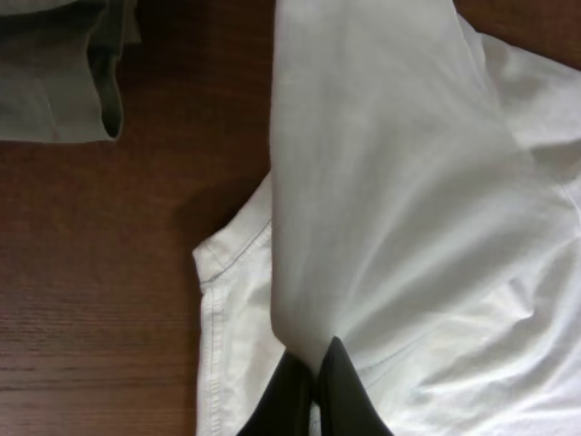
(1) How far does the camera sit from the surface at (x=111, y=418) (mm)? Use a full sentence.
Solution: The distance between the lens and the surface at (x=111, y=418) is 233 mm.
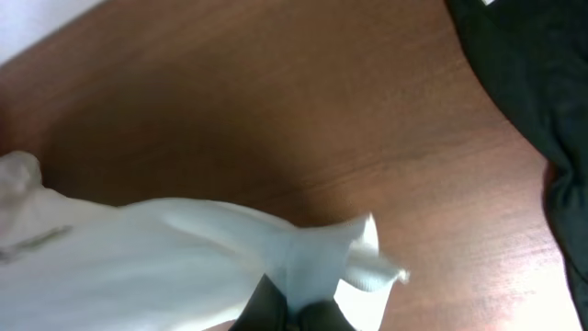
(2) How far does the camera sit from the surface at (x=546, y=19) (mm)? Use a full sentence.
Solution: The distance between the lens and the surface at (x=546, y=19) is 342 mm.
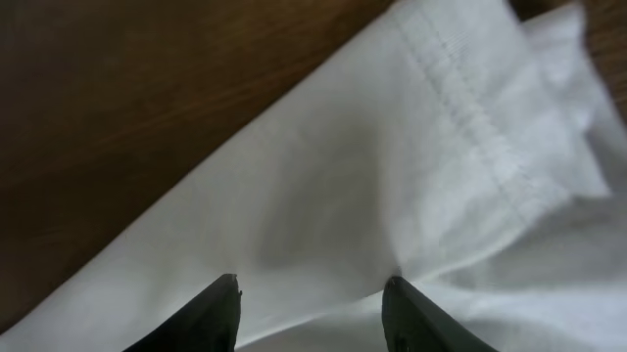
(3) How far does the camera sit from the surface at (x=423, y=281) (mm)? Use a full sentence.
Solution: The distance between the lens and the surface at (x=423, y=281) is 105 mm.
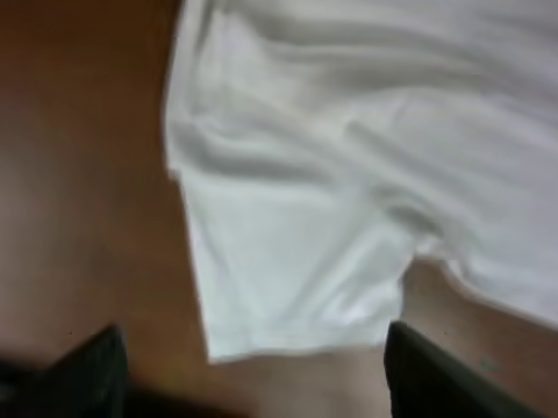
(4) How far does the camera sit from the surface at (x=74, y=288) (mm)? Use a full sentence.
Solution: The distance between the lens and the surface at (x=74, y=288) is 291 mm.
